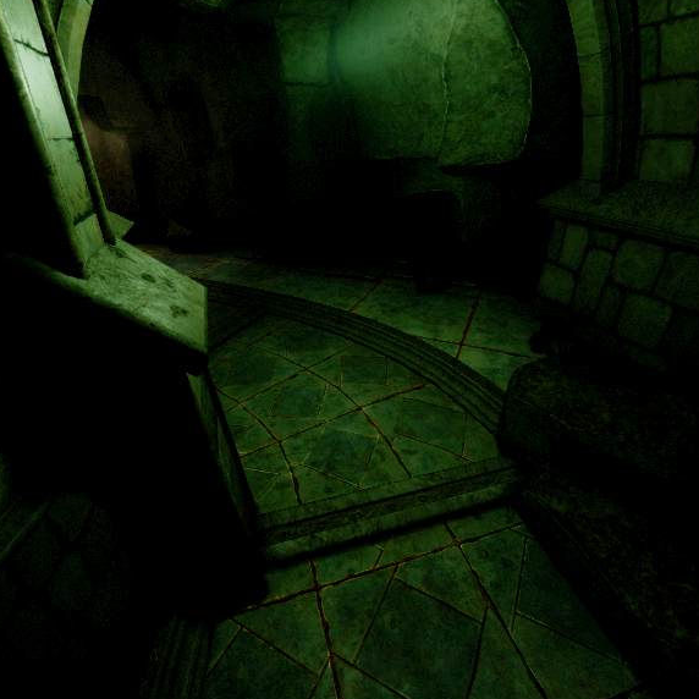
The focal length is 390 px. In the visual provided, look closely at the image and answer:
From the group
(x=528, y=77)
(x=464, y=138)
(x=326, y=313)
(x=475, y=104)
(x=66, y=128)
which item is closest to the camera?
(x=66, y=128)

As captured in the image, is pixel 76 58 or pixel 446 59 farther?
pixel 446 59

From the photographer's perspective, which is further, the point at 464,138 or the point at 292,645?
the point at 464,138

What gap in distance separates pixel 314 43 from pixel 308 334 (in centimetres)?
499

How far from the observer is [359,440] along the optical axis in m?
4.45

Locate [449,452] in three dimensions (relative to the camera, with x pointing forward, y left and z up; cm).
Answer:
(425, -109, -112)

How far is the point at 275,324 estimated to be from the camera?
23.3 feet

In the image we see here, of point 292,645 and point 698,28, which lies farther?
point 698,28

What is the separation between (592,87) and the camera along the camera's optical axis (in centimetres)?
451

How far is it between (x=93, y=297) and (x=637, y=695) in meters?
3.77

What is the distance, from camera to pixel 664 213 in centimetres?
429

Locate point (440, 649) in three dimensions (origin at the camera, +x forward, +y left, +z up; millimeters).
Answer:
(2678, -616, -2011)

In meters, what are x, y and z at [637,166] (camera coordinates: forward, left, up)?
(4.75, -3.66, 2.32)

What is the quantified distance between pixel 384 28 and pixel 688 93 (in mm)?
4191

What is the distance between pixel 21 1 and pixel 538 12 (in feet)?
16.4

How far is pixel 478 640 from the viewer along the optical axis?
2.71 metres

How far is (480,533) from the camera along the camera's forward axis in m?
3.41

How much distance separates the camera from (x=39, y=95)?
161 centimetres

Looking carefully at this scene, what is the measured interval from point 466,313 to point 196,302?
5.39 metres

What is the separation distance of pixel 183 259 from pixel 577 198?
8559 mm

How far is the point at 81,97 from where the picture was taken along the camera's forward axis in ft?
32.1

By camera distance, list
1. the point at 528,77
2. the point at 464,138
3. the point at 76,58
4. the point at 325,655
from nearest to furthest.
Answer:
the point at 325,655 < the point at 76,58 < the point at 528,77 < the point at 464,138

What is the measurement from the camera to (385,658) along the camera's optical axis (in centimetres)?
265
